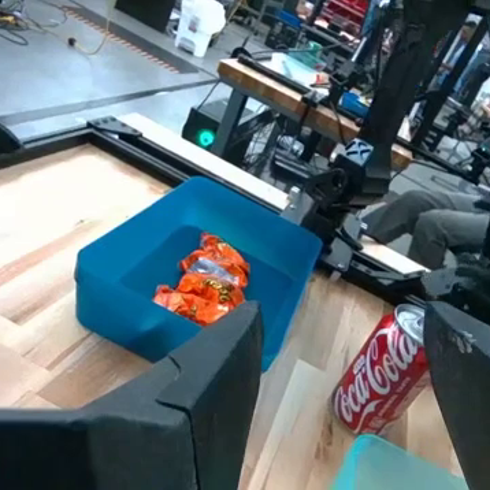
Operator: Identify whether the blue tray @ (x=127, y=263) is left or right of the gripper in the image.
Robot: left
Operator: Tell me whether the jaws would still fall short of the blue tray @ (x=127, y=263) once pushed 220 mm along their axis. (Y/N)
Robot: Y
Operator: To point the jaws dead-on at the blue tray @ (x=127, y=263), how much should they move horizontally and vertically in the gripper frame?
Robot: 200 mm to the left, 119 mm down
